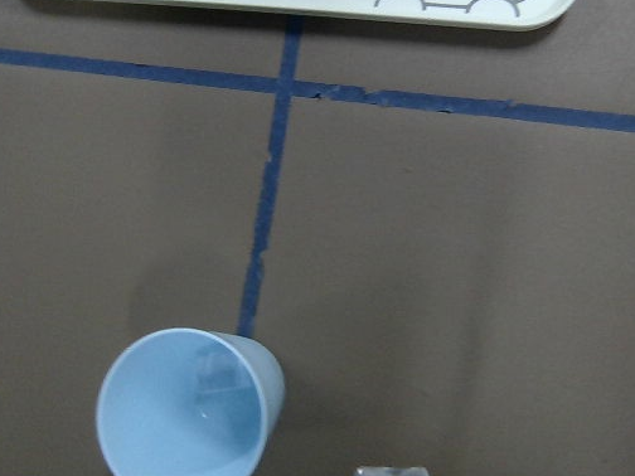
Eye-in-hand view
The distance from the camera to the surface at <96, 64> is 0.376 m.
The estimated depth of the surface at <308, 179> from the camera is 0.346 m.
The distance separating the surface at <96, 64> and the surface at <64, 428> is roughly 0.225 m.
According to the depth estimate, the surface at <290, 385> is 0.337 m from the camera.
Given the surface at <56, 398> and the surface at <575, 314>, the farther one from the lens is the surface at <56, 398>.
